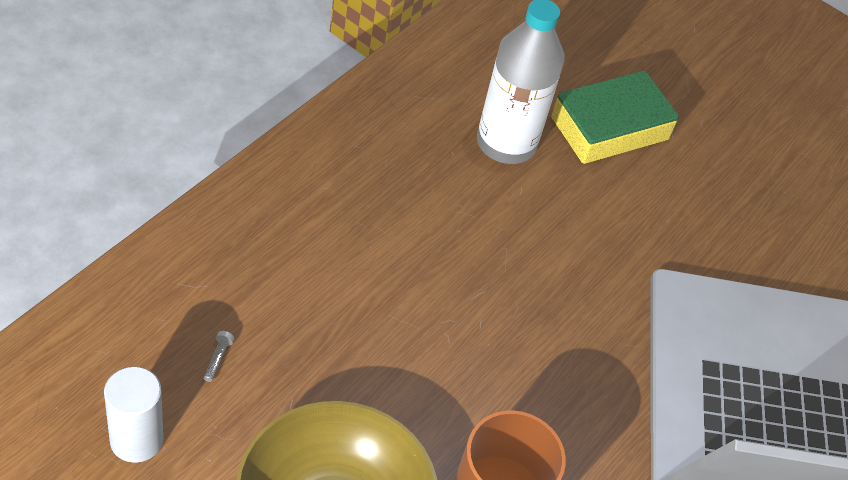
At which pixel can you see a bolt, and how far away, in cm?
(218, 353), 112.4 cm

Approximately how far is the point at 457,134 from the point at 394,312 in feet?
0.777

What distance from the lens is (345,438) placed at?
108.3 cm

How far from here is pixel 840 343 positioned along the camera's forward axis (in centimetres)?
122.4

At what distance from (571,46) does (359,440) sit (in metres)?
0.568

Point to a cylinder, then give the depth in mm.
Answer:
(134, 414), 1000 mm

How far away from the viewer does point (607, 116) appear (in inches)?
52.29

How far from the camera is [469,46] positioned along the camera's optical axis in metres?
1.416

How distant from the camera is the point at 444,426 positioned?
44.26 inches

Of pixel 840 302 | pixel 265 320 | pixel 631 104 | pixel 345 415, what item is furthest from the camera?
pixel 631 104

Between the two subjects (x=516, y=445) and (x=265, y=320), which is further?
(x=265, y=320)

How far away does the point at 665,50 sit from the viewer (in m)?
1.456

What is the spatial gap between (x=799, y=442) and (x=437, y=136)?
0.468 m

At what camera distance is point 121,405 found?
1.002 meters

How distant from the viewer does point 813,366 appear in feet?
3.948

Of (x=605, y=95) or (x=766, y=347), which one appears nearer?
(x=766, y=347)

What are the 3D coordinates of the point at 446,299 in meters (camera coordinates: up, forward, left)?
(-0.056, 1.206, -0.021)

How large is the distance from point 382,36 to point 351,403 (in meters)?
1.364

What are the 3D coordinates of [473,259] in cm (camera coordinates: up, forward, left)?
(-1.9, 123.9, -4.8)
